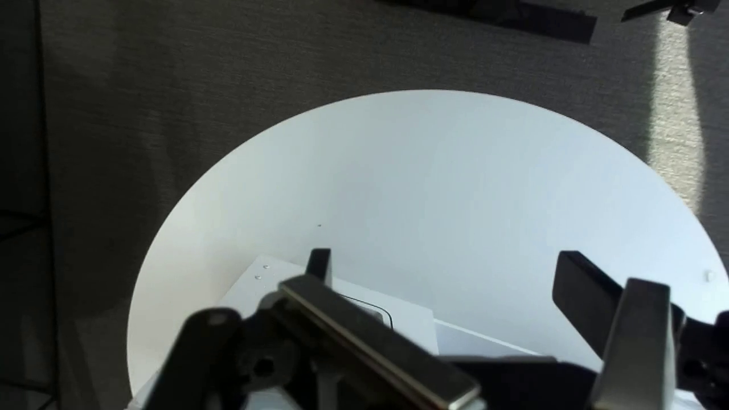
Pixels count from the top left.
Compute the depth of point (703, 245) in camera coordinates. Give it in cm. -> 58
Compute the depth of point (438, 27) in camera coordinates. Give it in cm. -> 135
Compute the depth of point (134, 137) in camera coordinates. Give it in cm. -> 156
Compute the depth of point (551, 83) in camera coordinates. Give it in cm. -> 136
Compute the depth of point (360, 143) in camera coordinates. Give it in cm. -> 60
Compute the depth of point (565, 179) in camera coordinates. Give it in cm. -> 58
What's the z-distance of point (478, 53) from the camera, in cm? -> 136
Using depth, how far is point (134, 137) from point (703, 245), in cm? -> 168
